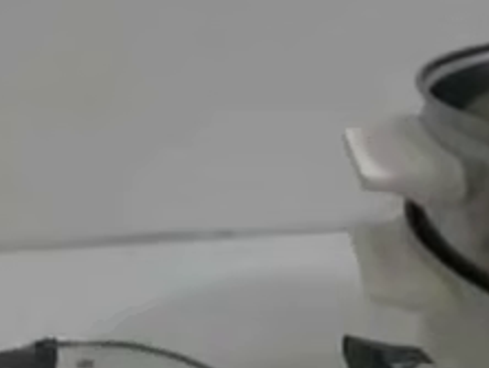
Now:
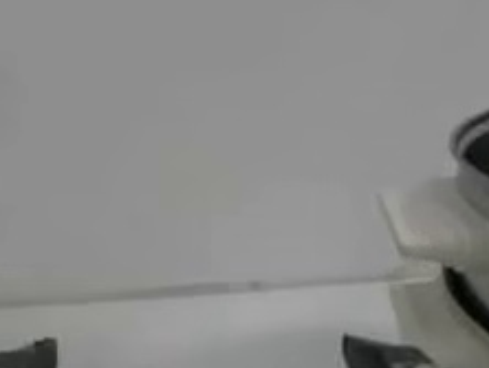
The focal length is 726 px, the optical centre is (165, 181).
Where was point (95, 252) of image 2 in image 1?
[58, 197]
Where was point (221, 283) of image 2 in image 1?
[185, 230]
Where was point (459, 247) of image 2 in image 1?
[421, 178]
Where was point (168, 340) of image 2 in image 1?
[130, 285]
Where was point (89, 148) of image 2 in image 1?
[52, 91]
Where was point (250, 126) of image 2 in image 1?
[216, 71]
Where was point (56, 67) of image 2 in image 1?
[18, 5]
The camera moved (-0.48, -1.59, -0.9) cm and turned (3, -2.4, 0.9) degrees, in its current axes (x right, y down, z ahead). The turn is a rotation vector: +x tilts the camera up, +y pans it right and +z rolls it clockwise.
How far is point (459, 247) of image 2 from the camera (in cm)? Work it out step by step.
Match in image 1: (421, 178)
Lens distortion: small
Without the rotation = (421, 178) rotated by (-3, 2.4, -0.9) degrees = (456, 212)
Shift in y = 212 − 247 = -35 px
Pixels from centre = 212 − 181 = 31 px
Depth = (focal length × move down − pixels from centre × move ahead) / shift = (726 × (-1.59) − 31 × (-0.9)) / (-35) = (-1154.34 − (-27.9)) / (-35) = -1126.44 / (-35) = 32.2 cm
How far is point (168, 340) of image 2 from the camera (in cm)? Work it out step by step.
Match in image 1: (130, 285)
Lens distortion: small
Without the rotation = (130, 285) rotated by (-3, 2.4, -0.9) degrees = (162, 324)
Shift in y = 324 − 340 = -16 px
Pixels from centre = 324 − 181 = 143 px
Depth = (focal length × move down − pixels from centre × move ahead) / shift = (726 × (-1.59) − 143 × (-0.9)) / (-16) = (-1154.34 − (-128.7)) / (-16) = -1025.64 / (-16) = 64.1 cm
